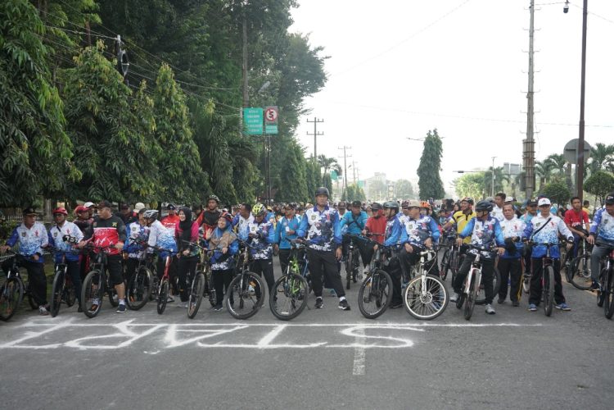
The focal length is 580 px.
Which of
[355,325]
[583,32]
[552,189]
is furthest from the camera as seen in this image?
[552,189]

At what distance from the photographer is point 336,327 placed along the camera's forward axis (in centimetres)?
813

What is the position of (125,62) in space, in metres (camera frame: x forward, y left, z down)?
(18.42, 5.76, -4.51)

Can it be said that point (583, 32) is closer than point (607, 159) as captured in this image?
Yes

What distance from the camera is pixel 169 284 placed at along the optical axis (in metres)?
11.4

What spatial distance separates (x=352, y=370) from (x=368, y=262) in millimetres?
7921

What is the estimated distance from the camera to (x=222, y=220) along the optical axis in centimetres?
968

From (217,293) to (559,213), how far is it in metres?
11.5

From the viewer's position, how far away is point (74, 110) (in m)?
13.6

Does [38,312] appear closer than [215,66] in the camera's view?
Yes

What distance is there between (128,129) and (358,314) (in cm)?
802

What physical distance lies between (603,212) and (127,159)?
414 inches

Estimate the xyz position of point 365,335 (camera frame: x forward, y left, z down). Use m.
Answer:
(7.56, -0.76, 1.70)

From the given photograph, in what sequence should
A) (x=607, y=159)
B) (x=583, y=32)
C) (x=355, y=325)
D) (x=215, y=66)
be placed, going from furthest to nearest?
(x=607, y=159), (x=215, y=66), (x=583, y=32), (x=355, y=325)

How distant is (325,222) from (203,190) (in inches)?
526

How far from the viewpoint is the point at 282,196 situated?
5641 cm

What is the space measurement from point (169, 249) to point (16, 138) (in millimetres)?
3046

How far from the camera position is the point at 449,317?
8.90m

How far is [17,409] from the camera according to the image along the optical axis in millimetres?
4871

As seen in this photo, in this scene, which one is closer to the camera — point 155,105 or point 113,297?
point 113,297

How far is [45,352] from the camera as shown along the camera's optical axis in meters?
6.95

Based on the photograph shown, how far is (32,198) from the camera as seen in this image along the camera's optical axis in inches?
382

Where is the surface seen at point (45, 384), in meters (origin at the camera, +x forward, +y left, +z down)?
(5.59, 2.52, 1.72)
